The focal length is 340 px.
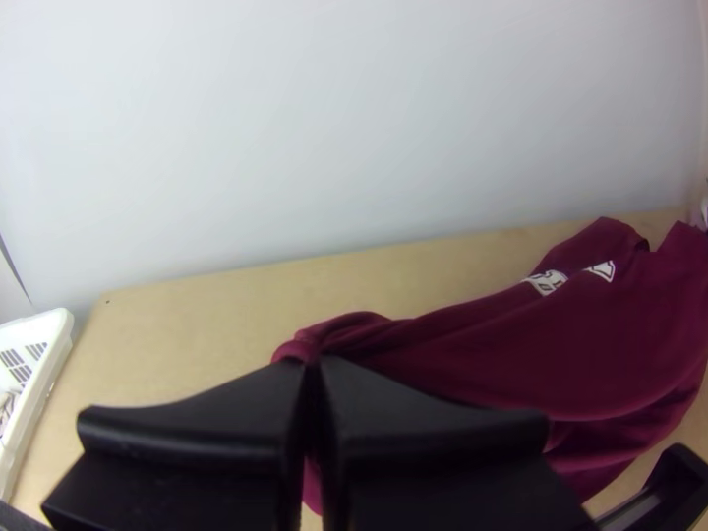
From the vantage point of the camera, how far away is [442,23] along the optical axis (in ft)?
1.248

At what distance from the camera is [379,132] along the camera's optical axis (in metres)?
0.461

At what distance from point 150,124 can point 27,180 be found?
306 millimetres

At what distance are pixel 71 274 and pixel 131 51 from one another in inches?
17.97

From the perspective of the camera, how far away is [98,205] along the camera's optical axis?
0.450 metres

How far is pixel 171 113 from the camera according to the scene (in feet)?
1.313

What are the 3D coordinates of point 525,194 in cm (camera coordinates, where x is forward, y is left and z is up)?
(54.5, -31.1, 12.7)

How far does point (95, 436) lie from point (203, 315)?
0.346 metres

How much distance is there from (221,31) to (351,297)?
387mm

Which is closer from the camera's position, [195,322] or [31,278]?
[195,322]

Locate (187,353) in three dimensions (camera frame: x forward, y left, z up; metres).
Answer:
(0.303, 0.165, -0.089)

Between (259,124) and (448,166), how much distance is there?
292 millimetres

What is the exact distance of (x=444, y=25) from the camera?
383 millimetres

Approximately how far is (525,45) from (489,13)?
0.261 feet

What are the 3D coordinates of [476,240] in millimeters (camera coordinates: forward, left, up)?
(434, -165, 34)

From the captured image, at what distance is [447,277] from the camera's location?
37.4 cm

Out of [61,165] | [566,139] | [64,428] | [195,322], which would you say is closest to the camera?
[64,428]

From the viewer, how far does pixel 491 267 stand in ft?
1.251

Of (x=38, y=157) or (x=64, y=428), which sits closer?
(x=64, y=428)

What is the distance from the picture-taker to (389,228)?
54.8cm

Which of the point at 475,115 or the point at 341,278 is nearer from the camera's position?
the point at 341,278

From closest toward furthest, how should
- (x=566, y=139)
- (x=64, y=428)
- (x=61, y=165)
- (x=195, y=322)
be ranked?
(x=64, y=428) < (x=195, y=322) < (x=61, y=165) < (x=566, y=139)

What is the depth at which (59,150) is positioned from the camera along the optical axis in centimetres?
38.2
